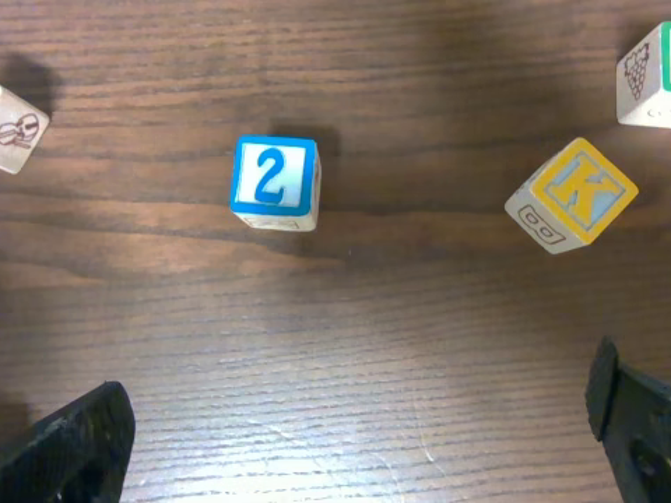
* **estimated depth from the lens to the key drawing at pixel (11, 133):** 0.190m
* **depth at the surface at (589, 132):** 0.197m
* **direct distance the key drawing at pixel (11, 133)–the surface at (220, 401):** 0.140m
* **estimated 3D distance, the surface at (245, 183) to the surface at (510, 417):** 0.140m
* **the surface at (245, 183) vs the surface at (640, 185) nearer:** The surface at (245, 183)
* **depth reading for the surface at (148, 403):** 0.188m
